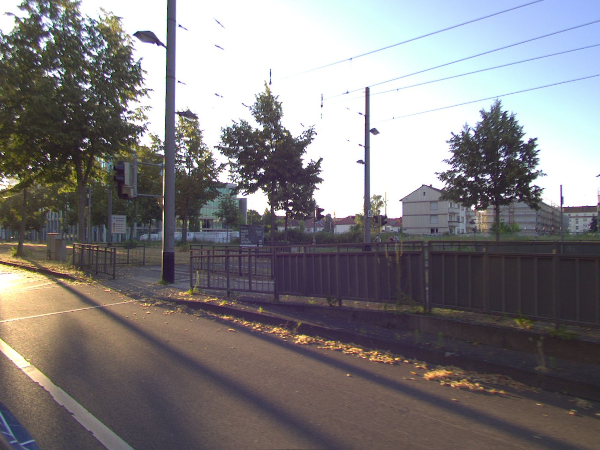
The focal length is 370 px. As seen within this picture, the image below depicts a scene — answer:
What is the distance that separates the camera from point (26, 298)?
28.7 feet

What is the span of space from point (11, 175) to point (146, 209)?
47441 mm

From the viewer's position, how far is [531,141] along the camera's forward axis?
2425 centimetres

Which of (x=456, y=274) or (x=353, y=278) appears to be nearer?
(x=456, y=274)

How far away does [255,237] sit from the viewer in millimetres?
42546

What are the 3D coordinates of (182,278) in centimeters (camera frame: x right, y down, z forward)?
(-377, 166, 1197)

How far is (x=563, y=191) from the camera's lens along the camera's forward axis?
14.3m

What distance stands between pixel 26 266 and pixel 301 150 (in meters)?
14.6

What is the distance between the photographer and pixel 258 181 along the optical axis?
994 inches

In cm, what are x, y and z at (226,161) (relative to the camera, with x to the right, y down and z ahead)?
(-489, -416, 2490)

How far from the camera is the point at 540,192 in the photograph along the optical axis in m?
25.5

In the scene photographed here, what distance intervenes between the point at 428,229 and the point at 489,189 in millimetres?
55689

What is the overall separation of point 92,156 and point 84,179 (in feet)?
3.04

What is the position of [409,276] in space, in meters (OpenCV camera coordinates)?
(1.49, 0.69, 5.13)

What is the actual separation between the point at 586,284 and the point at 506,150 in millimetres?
23570

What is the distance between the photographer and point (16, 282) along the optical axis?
11.8 metres

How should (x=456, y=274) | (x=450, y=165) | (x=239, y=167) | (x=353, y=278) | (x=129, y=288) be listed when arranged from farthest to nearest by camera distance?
(x=450, y=165) → (x=239, y=167) → (x=129, y=288) → (x=353, y=278) → (x=456, y=274)

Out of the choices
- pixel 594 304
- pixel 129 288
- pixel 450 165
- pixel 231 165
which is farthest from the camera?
pixel 450 165

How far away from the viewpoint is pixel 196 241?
6818cm

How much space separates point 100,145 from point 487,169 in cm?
2290

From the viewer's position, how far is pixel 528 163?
2458 centimetres

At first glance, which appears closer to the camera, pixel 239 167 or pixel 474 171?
pixel 239 167

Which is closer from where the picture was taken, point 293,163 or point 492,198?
point 293,163
